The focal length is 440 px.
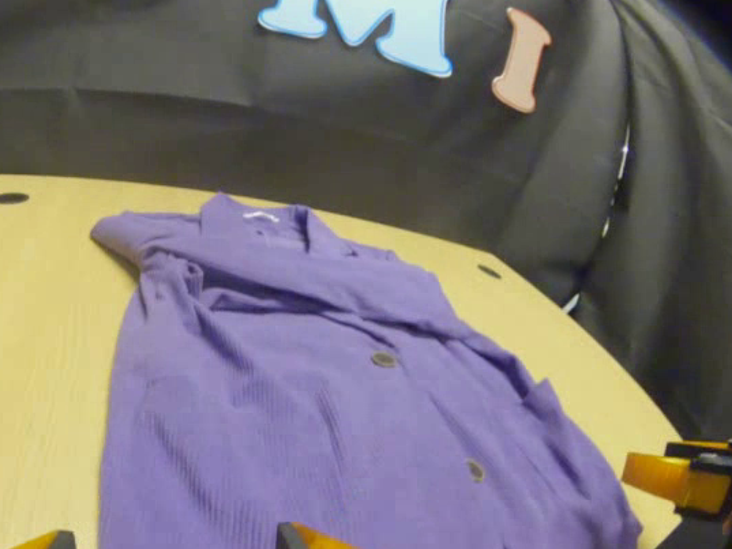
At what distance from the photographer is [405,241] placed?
35.32 inches

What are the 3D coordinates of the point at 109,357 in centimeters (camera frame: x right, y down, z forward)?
(-18.0, 6.5, 26.4)

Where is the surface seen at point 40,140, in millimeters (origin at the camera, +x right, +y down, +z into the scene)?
(-562, -322, 619)

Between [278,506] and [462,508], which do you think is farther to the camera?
[462,508]

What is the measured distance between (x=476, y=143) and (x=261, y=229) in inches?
23.02

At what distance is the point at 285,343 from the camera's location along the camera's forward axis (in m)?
0.36

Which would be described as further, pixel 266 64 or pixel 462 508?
pixel 266 64

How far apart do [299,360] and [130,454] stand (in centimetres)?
17.6

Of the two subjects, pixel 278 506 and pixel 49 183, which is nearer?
pixel 278 506

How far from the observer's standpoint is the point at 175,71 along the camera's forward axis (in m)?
0.66

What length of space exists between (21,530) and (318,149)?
32.14 inches

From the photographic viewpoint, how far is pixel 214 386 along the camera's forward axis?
0.28 metres

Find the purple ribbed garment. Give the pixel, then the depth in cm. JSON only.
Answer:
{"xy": [314, 418], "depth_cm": 28.8}

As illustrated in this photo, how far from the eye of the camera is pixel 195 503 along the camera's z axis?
0.605 feet

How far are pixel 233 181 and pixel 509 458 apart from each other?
0.70 meters

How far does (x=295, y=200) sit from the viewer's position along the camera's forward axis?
0.86 metres

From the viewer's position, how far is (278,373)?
321 millimetres

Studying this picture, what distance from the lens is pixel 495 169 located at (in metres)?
1.00
